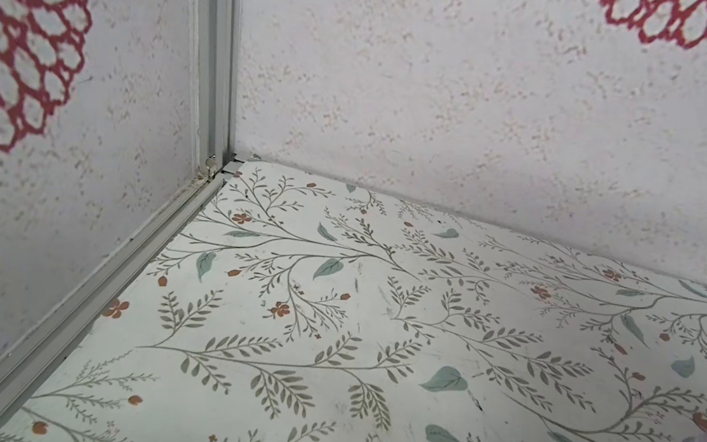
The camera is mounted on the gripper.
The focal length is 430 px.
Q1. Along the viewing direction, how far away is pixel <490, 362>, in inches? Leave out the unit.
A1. 11.6

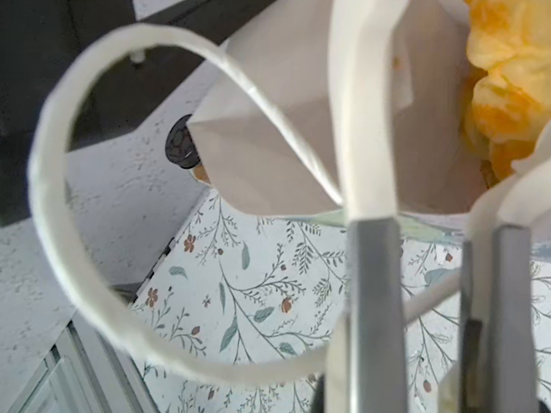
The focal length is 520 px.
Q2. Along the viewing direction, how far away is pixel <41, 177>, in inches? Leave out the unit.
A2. 4.6

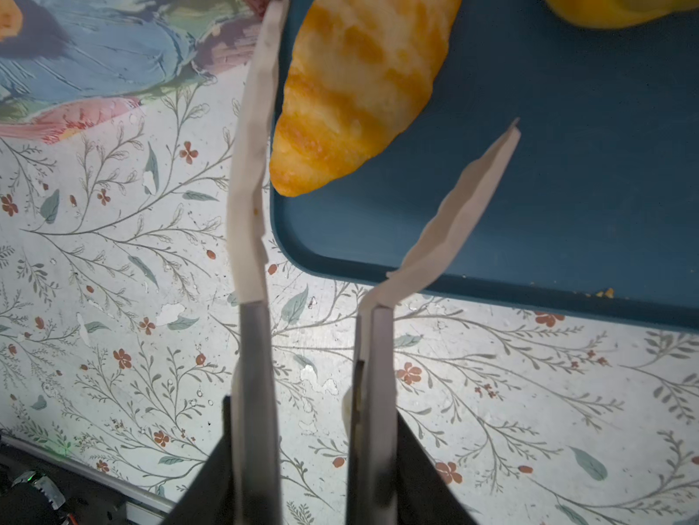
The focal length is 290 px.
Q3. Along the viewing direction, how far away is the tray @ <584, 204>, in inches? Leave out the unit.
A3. 6.4

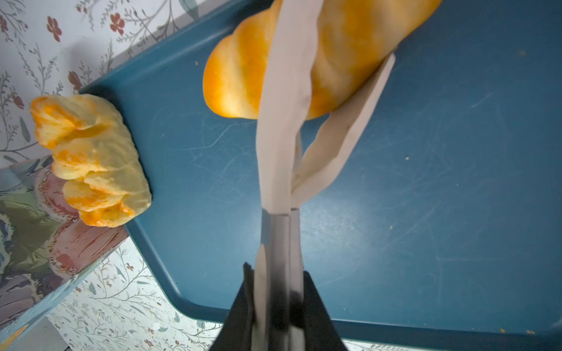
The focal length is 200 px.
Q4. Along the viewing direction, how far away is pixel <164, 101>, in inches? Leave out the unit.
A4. 6.4

